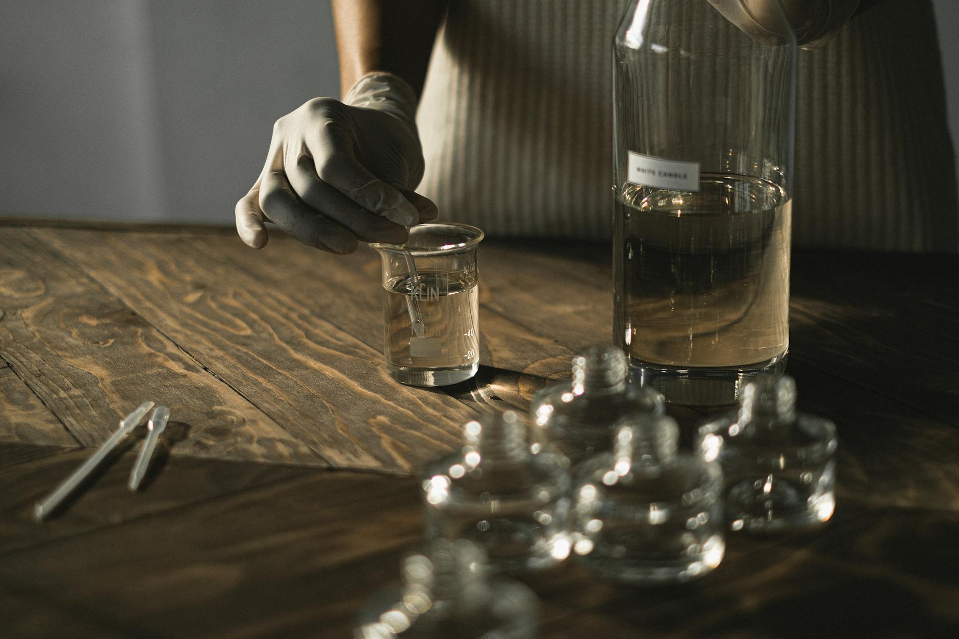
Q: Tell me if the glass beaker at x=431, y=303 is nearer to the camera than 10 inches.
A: no
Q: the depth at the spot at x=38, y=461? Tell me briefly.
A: I'd estimate 26.0 inches.
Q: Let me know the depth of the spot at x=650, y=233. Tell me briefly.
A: The camera is 27.1 inches from the spot at x=650, y=233.
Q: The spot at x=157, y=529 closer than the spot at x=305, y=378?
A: yes
